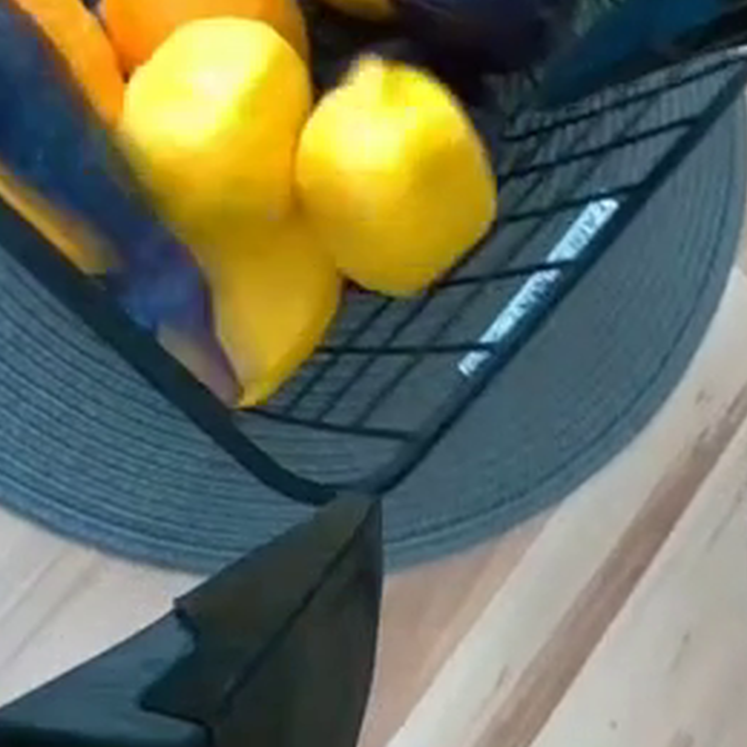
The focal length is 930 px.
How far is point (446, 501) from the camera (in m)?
0.330
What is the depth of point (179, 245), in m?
0.241
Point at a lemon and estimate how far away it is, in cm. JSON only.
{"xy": [219, 93], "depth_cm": 23.8}
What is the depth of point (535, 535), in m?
0.343
